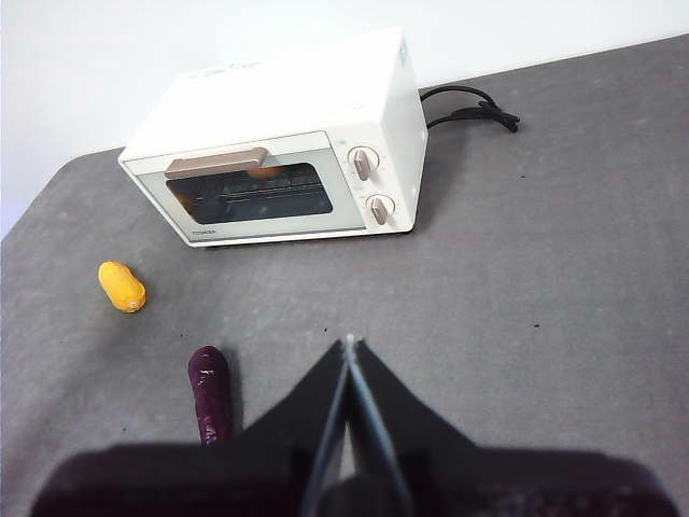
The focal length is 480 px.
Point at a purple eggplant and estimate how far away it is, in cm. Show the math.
Position in the image: (209, 371)
Opposite edges: (194, 397), (230, 391)
Span in pixels = sqrt((230 - 194)^2 + (397 - 391)^2) = 36 px
Physical span: about 4.1 cm
Depth = focal length * physical span / span in pixels = 480 * 4.1 / 36 = 54.7 cm
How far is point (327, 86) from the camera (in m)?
0.58
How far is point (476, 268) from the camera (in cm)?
59.9
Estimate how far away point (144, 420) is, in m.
0.60
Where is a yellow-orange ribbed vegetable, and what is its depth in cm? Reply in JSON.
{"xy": [123, 288], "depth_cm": 71.8}
